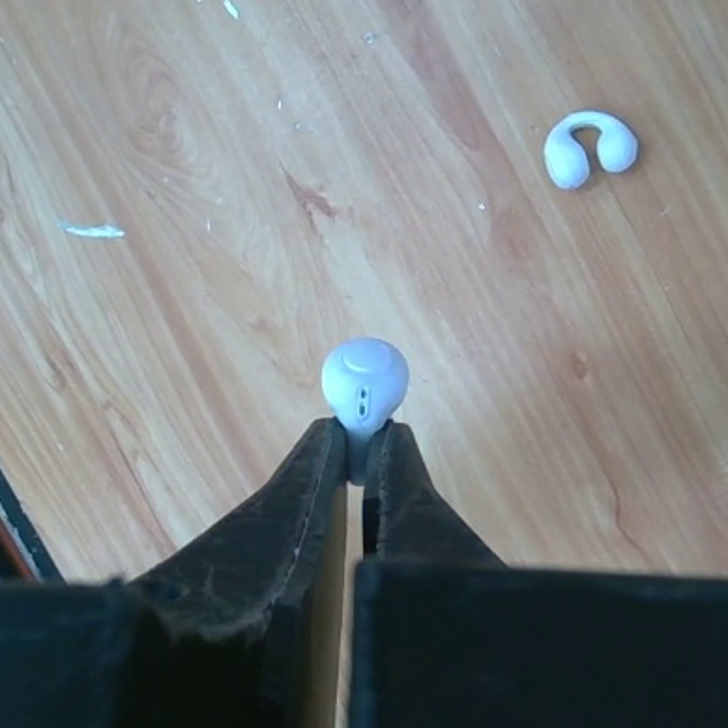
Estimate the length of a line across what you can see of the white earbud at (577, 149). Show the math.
Real size ≈ 2.7 cm
Edges: (546, 160), (631, 131)
Size in the image = √((631 - 546)² + (160 - 131)²) = 90 px
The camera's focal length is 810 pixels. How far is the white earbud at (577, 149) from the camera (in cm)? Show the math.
Depth = focal length × real size / size in the image = 810 × 2.7 / 90 = 24.3 cm
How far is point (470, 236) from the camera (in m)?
0.28
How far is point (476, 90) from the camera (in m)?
0.27
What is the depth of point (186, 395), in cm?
33.2
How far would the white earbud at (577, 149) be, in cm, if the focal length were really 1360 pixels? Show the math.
Depth = focal length × real size / size in the image = 1360 × 2.7 / 90 = 40.8 cm
